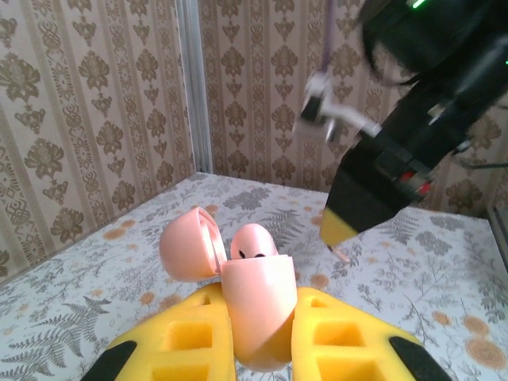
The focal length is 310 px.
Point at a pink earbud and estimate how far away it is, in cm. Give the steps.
Location: (252, 241)
Endpoints: (231, 243), (273, 238)
Span in pixels = √((273 − 231)² + (243 − 238)²) = 42 px
Real span ≈ 1.2 cm
Distance from the camera = focal length × real span / span in pixels = 310 × 1.2 / 42 = 8.9 cm
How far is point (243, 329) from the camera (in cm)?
7.5
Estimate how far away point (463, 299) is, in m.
0.42
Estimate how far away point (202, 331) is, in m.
0.07
